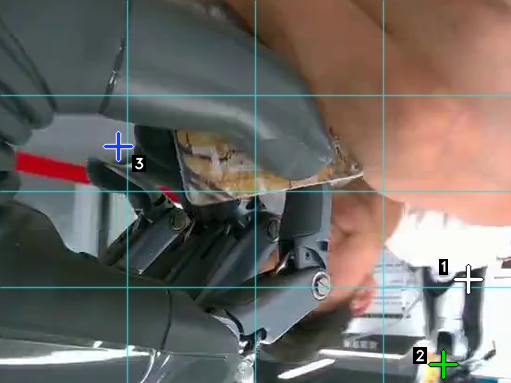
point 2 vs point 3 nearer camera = point 2
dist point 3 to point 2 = 2.79 meters
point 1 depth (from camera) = 1.49 meters
